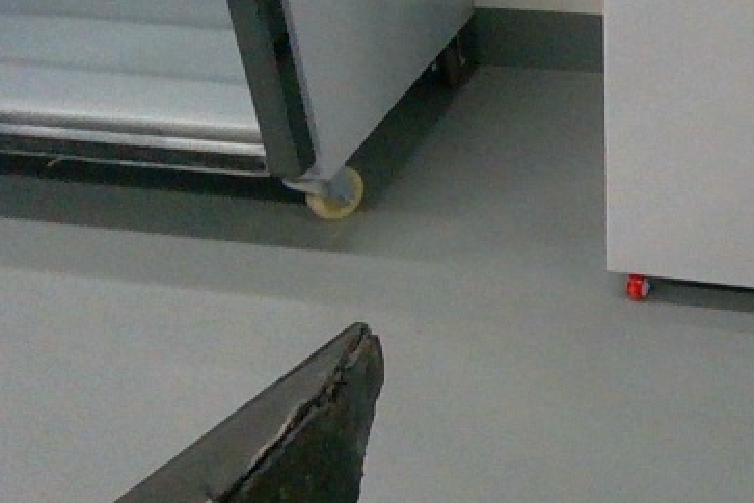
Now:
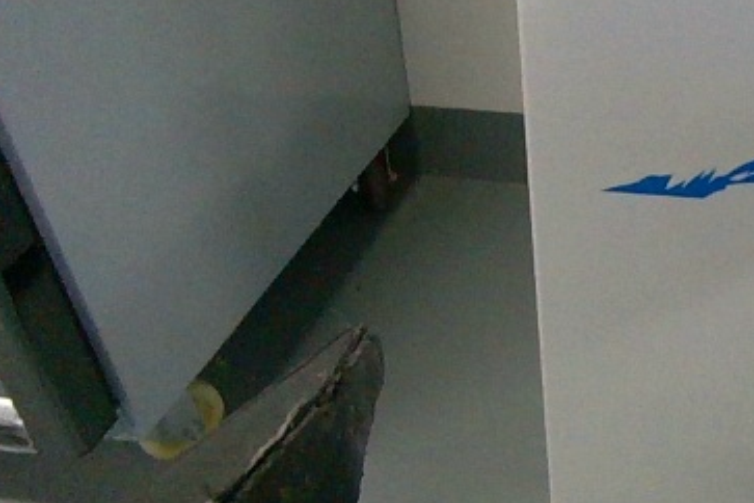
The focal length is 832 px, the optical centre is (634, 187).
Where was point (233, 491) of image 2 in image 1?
on the gripper
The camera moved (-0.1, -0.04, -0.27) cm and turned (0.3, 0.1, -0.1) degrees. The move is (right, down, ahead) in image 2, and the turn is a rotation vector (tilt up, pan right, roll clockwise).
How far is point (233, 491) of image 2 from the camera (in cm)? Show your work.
In image 1: it moves with the camera, so can't triangulate
Depth by eye ≈ 7.0 cm
